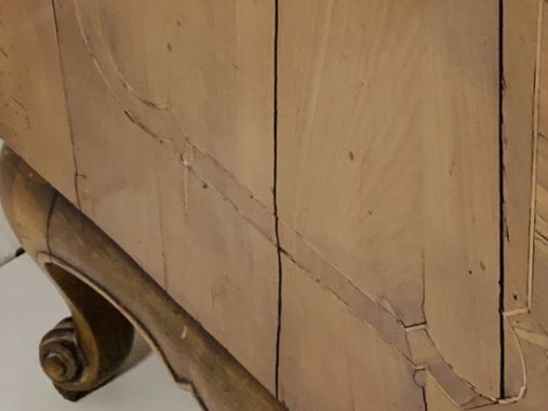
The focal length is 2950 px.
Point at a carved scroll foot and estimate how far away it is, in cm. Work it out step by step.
Pixel: (89, 312)
Edges: (9, 151), (102, 386)
Span in the image = sqrt((102 - 9)^2 + (386 - 151)^2) = 253 px
Physical span: about 14.4 cm
Distance = focal length * physical span / span in the image = 2950 * 14.4 / 253 = 167.9 cm
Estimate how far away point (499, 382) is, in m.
1.242
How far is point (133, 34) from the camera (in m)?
1.394
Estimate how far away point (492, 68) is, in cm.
117.0
